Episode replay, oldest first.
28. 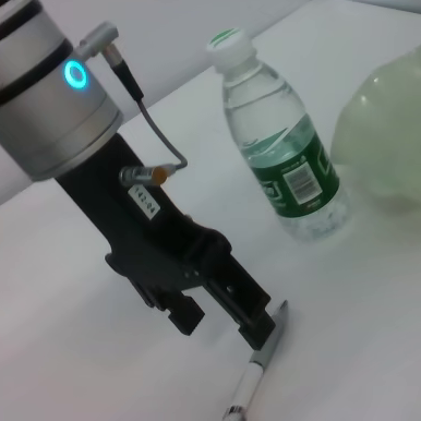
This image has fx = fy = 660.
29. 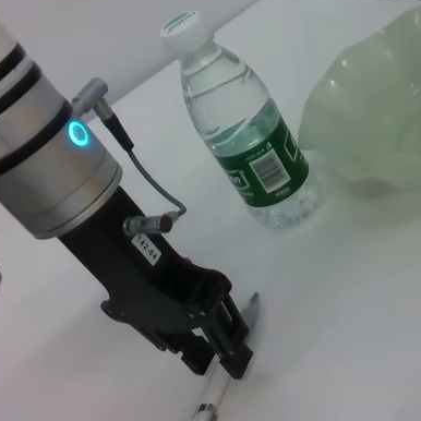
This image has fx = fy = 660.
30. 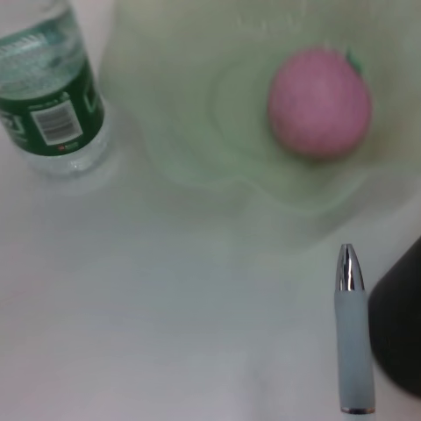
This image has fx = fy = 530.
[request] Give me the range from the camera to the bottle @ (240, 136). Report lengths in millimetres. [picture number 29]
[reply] 468 millimeters
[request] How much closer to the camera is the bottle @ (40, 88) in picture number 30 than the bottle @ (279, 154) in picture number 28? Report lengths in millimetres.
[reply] 222 millimeters
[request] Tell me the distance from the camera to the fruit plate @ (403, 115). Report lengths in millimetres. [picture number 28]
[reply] 578 millimeters
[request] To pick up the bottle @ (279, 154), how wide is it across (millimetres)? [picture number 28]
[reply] 59 millimeters
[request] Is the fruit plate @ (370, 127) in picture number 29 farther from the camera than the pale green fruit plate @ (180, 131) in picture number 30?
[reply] yes
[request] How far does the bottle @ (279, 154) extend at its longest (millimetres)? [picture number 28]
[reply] 182 millimeters
